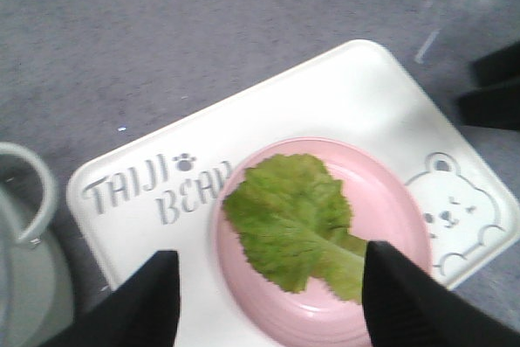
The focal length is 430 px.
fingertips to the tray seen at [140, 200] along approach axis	26 cm
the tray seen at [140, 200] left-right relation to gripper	left
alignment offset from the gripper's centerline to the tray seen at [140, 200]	left 11 cm and down 11 cm
